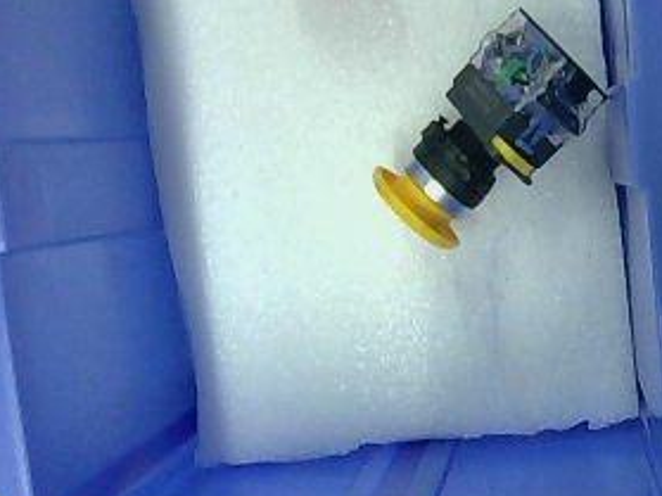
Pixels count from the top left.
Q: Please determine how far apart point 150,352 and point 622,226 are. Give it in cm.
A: 17.5 centimetres
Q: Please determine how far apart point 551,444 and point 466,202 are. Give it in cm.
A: 9.5 centimetres
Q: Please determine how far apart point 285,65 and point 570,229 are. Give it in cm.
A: 11.9 centimetres
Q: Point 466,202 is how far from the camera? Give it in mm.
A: 369 millimetres
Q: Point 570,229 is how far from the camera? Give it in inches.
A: 15.4 inches
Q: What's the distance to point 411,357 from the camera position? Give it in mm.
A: 406 millimetres
